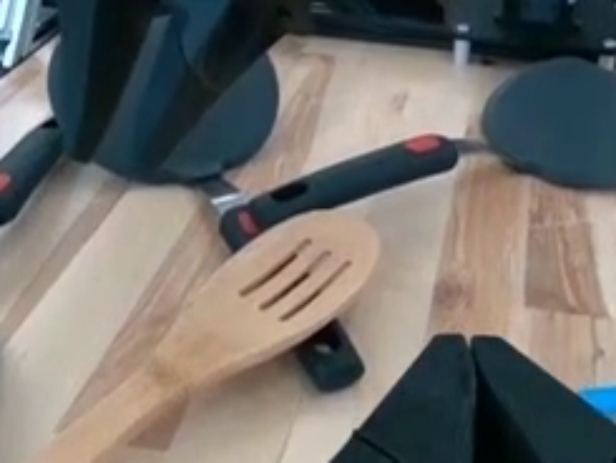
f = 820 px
Quick one: depth of the spot at [267, 210]?
~391mm

How far do you reckon the spot at [44, 290] is from the spot at [524, 348]?
~223mm

Could you check which is nearer to the camera, the spot at [26, 36] or the spot at [124, 376]?
the spot at [124, 376]

Checking: how far is the spot at [524, 348] from my camera right now?
~356mm

What is the depth value of the spot at [46, 154]?
~459mm

Please tell me the depth of the spot at [44, 290] as seen from the camera.
~396mm

does the camera sit more than 200mm from the spot at [237, 273]
yes

